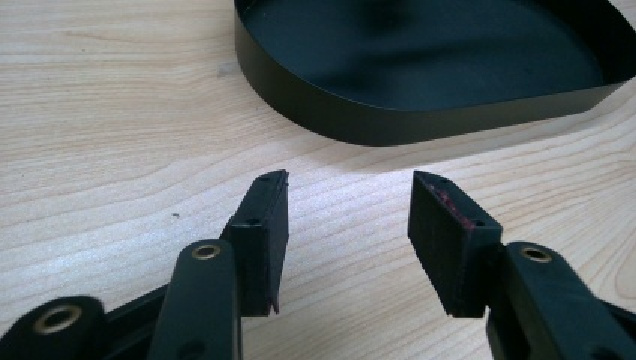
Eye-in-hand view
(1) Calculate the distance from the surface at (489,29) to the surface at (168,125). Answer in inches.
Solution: 9.9 in
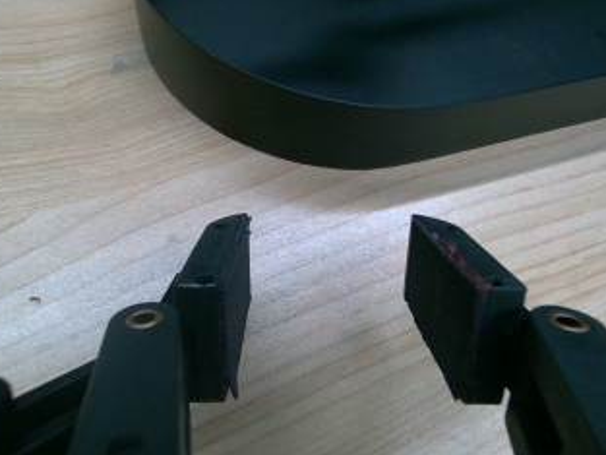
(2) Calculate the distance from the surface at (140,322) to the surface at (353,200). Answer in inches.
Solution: 3.4 in
